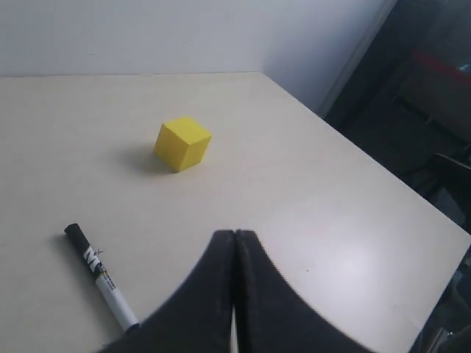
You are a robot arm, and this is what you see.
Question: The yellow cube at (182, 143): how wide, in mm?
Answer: 87 millimeters

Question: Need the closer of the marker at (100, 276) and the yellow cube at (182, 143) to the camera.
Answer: the marker

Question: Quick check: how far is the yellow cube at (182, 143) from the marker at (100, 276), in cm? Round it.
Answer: 23 centimeters

